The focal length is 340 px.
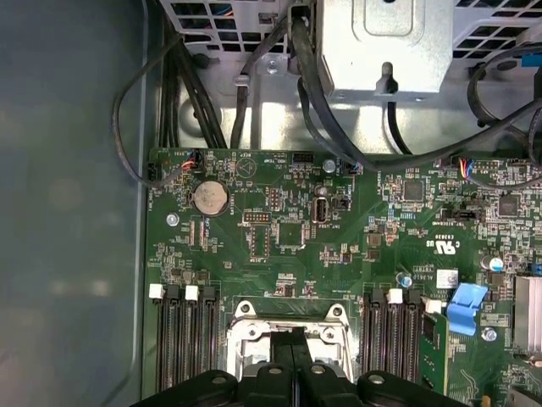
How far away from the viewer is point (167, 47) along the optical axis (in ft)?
0.625

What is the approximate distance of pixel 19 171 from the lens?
0.353 ft

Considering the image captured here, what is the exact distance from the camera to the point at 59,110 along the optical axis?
127 mm

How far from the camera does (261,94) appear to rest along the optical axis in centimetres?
22.0

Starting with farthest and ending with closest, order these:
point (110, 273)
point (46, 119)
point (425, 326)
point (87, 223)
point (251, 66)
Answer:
point (251, 66)
point (425, 326)
point (110, 273)
point (87, 223)
point (46, 119)

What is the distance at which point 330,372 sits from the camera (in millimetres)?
109

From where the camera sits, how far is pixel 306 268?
0.204m

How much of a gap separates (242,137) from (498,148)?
0.545 ft

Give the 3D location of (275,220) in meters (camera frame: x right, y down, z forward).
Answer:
(0.004, 0.008, 0.205)

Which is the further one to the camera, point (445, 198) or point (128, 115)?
point (445, 198)

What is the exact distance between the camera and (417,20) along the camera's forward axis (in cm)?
12.2

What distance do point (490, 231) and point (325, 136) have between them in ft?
0.382

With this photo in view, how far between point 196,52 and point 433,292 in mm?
210

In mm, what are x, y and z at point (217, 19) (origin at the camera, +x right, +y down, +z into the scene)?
(-27, -98, 174)

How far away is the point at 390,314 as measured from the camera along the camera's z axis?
7.81 inches

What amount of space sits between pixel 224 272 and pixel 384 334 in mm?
102

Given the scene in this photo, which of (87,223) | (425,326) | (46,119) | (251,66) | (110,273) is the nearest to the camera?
(46,119)

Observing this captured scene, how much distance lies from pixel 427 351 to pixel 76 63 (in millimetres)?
225

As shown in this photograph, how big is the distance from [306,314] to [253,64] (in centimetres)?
16.0

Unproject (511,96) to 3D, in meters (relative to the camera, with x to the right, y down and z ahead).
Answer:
(0.158, -0.072, 0.217)

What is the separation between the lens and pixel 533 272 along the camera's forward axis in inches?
7.79

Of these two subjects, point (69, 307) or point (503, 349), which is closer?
point (69, 307)

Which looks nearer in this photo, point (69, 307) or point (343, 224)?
point (69, 307)
